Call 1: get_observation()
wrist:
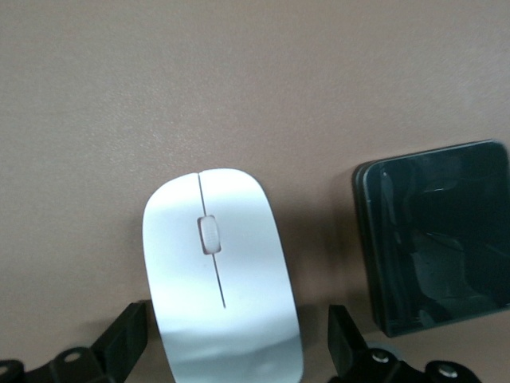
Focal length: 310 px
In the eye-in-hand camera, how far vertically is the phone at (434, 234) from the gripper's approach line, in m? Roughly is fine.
0.05 up
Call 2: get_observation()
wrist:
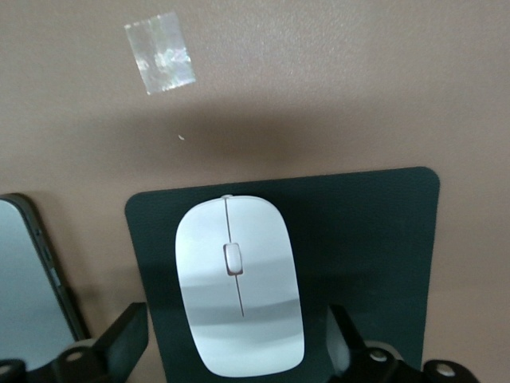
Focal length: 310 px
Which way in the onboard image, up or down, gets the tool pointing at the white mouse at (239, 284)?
up
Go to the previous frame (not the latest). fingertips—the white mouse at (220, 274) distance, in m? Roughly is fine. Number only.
0.05
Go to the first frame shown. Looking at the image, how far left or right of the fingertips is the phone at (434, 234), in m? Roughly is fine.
0.09 right
